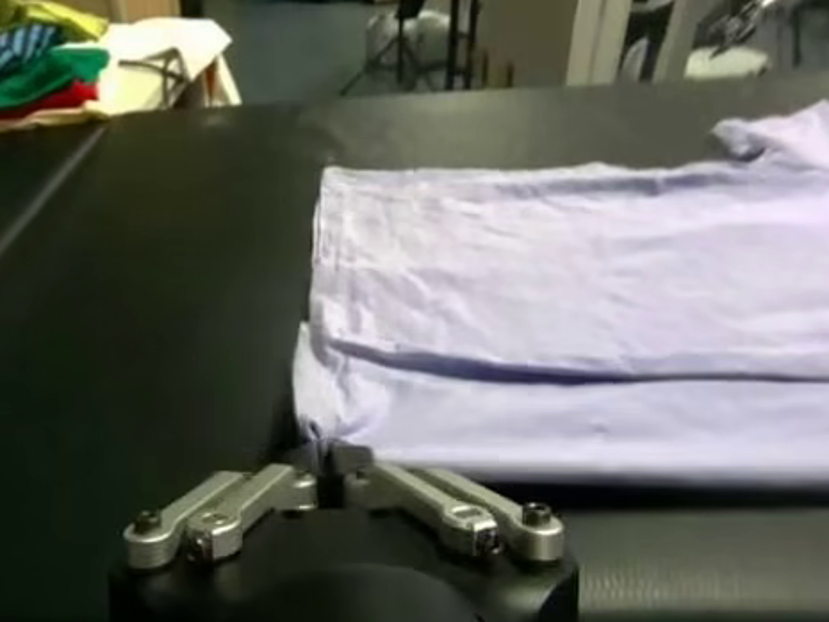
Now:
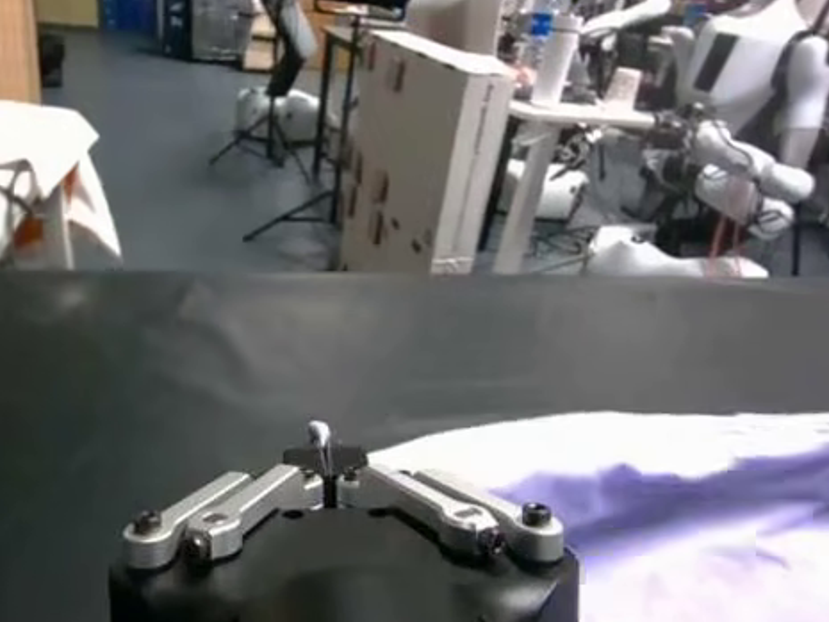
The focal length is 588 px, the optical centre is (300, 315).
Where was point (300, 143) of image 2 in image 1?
[432, 66]
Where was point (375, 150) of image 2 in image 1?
[500, 43]
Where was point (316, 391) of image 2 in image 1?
[399, 156]
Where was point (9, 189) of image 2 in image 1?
[164, 68]
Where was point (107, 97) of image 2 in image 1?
[244, 44]
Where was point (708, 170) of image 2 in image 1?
out of view
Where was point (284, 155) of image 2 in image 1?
[415, 79]
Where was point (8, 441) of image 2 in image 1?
[175, 188]
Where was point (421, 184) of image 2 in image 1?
[545, 65]
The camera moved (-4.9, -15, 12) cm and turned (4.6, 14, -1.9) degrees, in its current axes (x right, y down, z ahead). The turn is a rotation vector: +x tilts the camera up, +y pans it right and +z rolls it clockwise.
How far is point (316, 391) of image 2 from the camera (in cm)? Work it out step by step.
In image 1: (399, 156)
Lens distortion: small
With the camera's turn undone = (399, 156) rotated by (-4.6, -14, 1.9) degrees = (258, 208)
Disparity in y = 208 - 391 = -183 px
Pixels from centre = 208 - 315 = -107 px
Depth = (focal length · move down - pixels from centre · move ahead) / disparity = (588 · (-15) - (-107) · 12) / (-183) = (-8820 - (-1284)) / (-183) = -7536 / (-183) = 41.2 cm
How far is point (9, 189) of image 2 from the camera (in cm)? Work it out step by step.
In image 1: (164, 68)
Lens distortion: small
With the camera's turn undone = (164, 68) rotated by (-4.6, -14, 1.9) degrees = (16, 96)
Disparity in y = 96 - 189 = -93 px
Pixels from centre = 96 - 315 = -219 px
Depth = (focal length · move down - pixels from centre · move ahead) / disparity = (588 · (-15) - (-219) · 12) / (-93) = (-8820 - (-2628)) / (-93) = -6192 / (-93) = 66.6 cm
